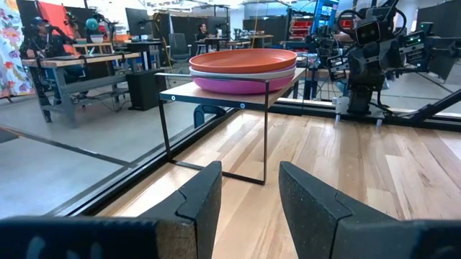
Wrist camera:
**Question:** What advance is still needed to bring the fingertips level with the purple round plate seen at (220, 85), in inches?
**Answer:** Looks like 10.6 inches.

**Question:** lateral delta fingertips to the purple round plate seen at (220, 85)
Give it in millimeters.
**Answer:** It comes to 30 millimeters left.

